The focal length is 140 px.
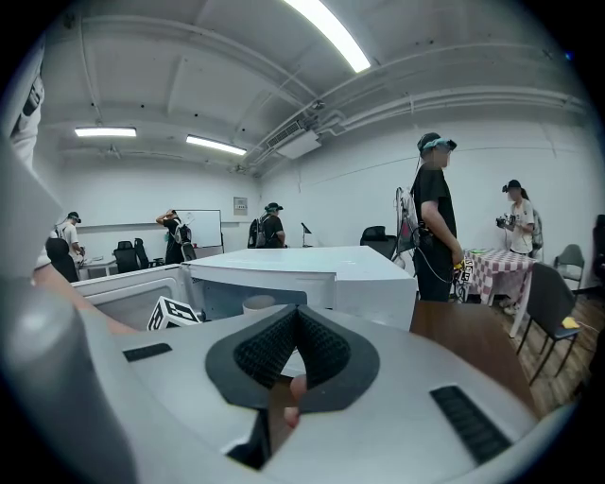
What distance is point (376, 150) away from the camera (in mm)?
2022

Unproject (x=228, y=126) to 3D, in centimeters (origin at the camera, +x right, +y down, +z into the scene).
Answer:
(-150.1, -233.9, 232.7)

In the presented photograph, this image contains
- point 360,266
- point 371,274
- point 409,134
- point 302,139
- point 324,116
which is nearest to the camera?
point 371,274

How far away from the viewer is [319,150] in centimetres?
278.9

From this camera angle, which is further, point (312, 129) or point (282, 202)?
point (282, 202)

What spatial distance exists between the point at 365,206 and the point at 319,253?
2301 millimetres

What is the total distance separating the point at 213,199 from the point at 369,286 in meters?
4.354

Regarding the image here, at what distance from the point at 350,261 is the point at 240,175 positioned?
4.669 meters

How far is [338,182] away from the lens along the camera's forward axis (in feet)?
8.481

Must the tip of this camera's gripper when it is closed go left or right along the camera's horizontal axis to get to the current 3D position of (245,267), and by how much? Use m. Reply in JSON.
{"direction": "left", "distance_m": 0.091}

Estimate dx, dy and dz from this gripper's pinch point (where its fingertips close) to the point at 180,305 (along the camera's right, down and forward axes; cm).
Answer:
(-18.8, 5.5, 7.1)

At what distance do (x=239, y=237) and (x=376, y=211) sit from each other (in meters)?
3.684

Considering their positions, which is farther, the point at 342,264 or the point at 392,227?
the point at 392,227

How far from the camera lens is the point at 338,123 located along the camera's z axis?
6.094ft

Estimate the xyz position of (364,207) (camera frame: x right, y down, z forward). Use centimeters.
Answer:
(109.4, -53.7, 230.6)

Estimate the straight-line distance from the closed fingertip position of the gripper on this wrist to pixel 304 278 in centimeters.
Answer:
9.2

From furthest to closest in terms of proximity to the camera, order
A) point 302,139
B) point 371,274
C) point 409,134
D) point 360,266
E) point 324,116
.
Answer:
point 302,139, point 324,116, point 409,134, point 360,266, point 371,274

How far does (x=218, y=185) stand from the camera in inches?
141.53

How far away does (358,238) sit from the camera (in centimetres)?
242.8

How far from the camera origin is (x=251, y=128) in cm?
252.9

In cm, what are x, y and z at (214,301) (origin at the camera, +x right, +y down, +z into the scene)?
(-25.2, 18.2, 36.1)

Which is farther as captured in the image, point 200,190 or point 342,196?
point 200,190

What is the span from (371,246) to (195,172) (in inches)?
172.42

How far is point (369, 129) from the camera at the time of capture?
2031 mm

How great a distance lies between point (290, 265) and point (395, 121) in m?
2.924

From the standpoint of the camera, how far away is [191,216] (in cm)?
277.5

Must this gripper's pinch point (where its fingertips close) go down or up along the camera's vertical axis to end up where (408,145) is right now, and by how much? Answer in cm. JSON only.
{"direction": "up", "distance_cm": 149.8}
